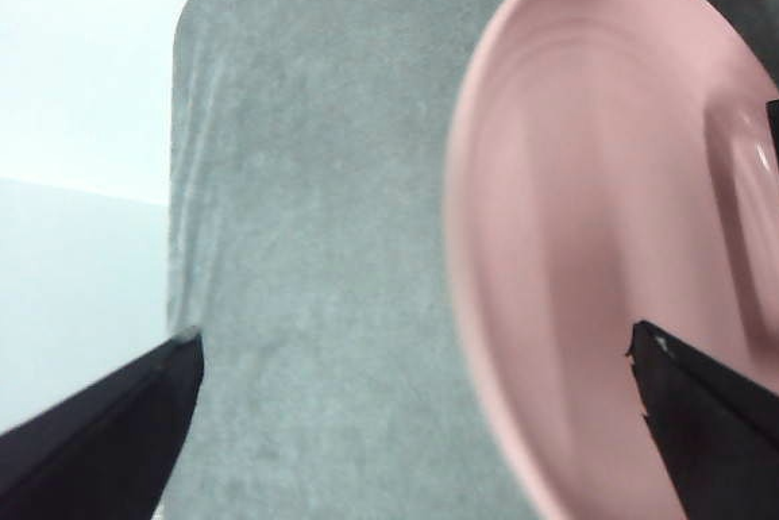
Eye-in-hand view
- What lateral offset do the fingertips have to make up to be aligned with the pink plate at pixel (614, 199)? Report lengths in cm. A rough figure will do. Don't use digits.
- Seven centimetres to the right.
- Still short of the pink plate after the jaws advance 20 centimetres straight ahead?
- No.
